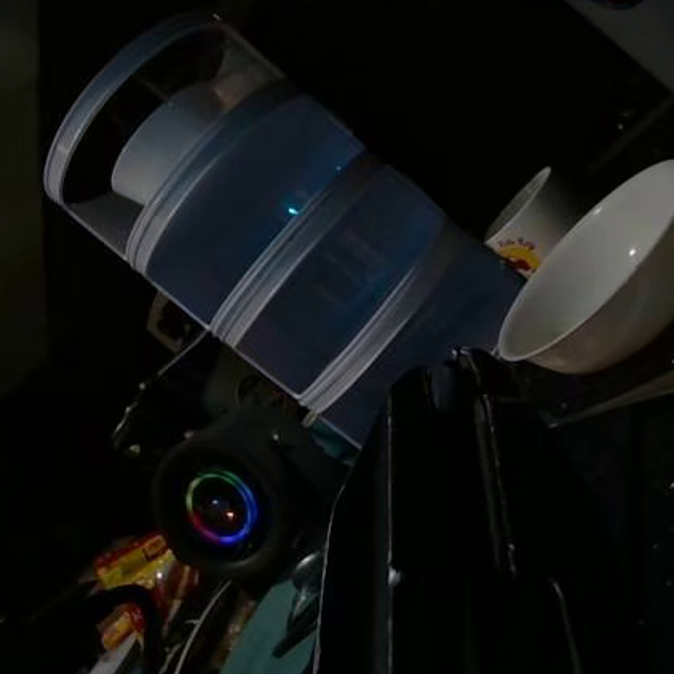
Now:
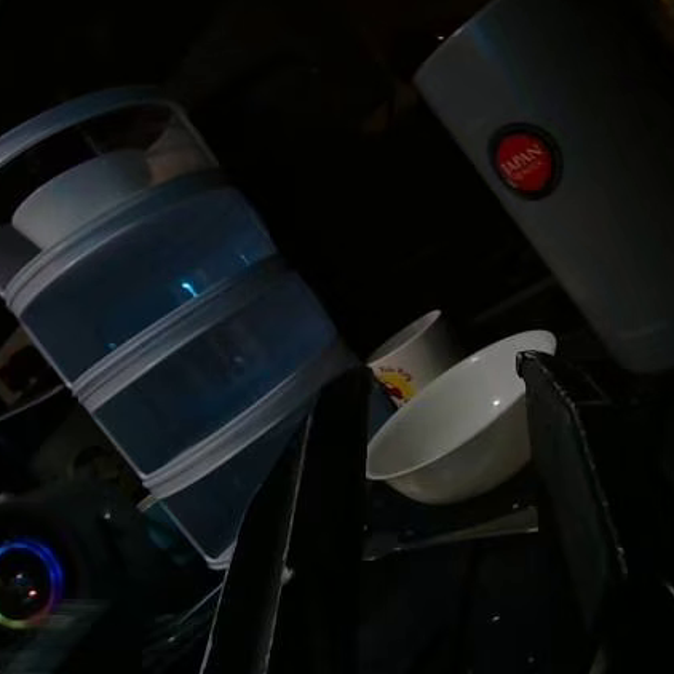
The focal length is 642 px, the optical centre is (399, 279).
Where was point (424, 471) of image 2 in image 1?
[565, 343]
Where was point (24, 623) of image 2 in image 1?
[233, 538]
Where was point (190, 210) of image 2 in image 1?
[268, 129]
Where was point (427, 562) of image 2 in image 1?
[588, 434]
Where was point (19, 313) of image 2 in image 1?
[144, 271]
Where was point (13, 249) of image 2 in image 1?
[121, 213]
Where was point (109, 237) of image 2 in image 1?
[199, 178]
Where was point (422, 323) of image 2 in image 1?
[534, 185]
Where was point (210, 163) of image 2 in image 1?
[275, 76]
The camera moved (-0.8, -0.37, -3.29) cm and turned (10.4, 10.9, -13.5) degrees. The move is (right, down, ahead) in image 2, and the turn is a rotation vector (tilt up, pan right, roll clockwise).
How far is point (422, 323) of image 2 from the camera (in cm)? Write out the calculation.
In image 1: (534, 185)
Lens distortion: small
Corrected for the turn = (534, 185) rotated by (-10.4, -10.9, 13.5) degrees = (414, 321)
Shift in x = 414 − 422 = -8 px, too small to triangulate
Depth by eye ≈ 64.9 cm
